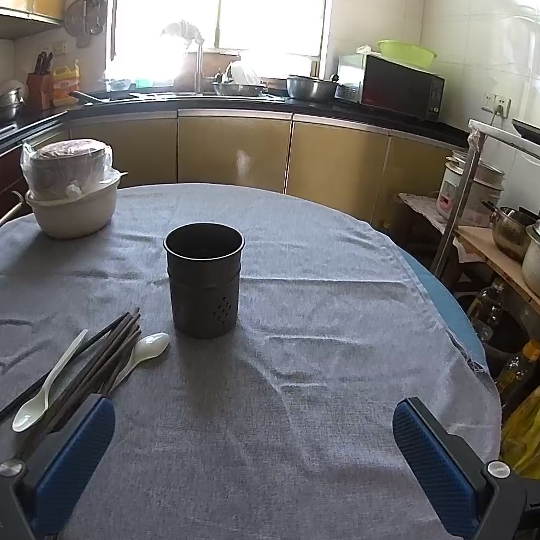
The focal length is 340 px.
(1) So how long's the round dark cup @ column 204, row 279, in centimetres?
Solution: 12.5 cm.
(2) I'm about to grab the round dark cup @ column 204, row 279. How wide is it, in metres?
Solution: 0.072 m.
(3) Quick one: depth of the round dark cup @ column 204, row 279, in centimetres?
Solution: 31.2 cm.
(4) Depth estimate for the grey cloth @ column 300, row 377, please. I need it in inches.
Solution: 12.9 in.
